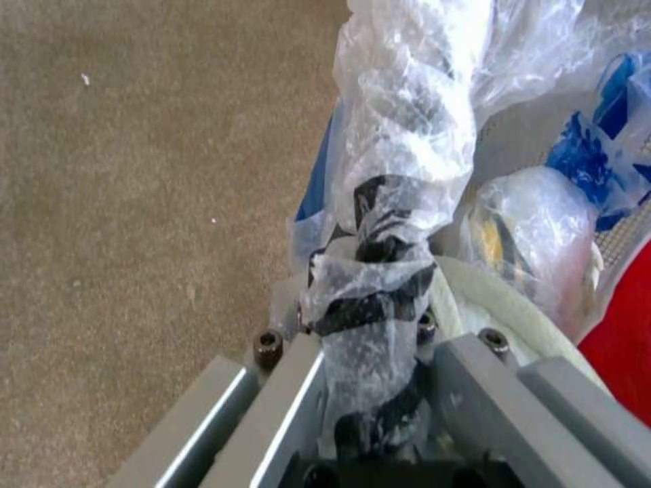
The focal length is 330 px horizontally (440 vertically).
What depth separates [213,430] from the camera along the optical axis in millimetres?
77

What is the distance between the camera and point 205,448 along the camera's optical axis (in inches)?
2.89

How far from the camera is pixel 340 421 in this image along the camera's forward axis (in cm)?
9.9

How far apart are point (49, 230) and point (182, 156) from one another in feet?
0.55

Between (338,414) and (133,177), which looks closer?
(338,414)

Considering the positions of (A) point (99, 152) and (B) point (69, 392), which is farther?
(A) point (99, 152)

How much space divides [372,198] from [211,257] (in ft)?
1.17

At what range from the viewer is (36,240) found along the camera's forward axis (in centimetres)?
37.8

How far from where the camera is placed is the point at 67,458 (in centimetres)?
31.9

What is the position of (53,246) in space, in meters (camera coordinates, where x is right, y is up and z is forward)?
(-0.316, 0.001, 0.380)

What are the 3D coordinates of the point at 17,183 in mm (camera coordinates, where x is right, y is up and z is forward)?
(-374, 59, 395)

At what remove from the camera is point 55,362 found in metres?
0.34

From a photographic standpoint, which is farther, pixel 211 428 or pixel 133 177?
pixel 133 177

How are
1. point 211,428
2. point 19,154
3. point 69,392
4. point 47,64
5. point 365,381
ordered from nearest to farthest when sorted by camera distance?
point 211,428
point 365,381
point 69,392
point 19,154
point 47,64

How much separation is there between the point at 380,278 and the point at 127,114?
493 millimetres

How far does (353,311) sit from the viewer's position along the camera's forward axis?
0.10 metres

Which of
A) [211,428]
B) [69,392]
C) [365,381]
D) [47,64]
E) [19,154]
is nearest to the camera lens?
[211,428]

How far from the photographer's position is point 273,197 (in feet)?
1.56

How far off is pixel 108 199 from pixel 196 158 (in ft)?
0.39

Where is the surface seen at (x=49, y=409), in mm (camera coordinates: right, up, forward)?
(-277, -123, 328)

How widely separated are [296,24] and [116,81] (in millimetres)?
313

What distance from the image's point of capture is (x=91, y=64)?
1.571 ft

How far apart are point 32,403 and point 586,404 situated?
0.44 m
